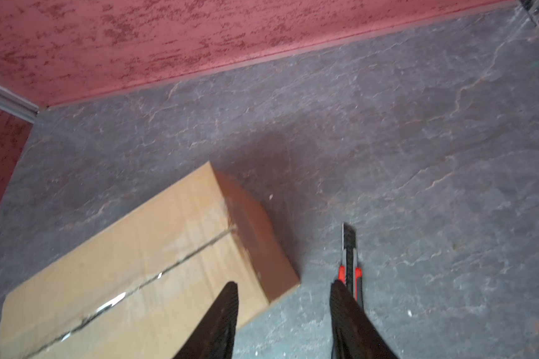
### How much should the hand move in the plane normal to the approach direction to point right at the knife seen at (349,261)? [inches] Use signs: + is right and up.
+3.8, -5.6

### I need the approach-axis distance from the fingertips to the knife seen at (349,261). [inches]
5.7

